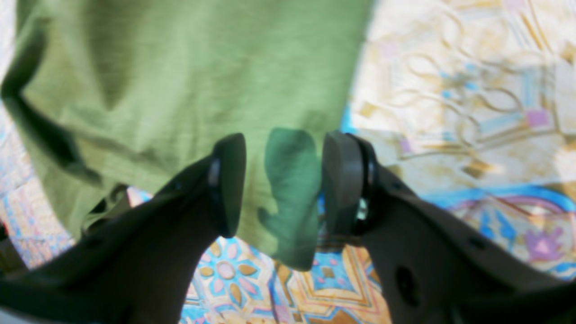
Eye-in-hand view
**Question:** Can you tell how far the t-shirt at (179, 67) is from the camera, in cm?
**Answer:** 14.7

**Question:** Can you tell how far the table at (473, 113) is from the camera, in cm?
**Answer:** 9.9

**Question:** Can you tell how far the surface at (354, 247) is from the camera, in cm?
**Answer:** 14.0

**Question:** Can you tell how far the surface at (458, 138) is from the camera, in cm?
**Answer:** 10.3

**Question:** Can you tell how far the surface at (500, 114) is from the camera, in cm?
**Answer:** 9.5

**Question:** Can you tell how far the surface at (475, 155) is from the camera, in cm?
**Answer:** 10.2

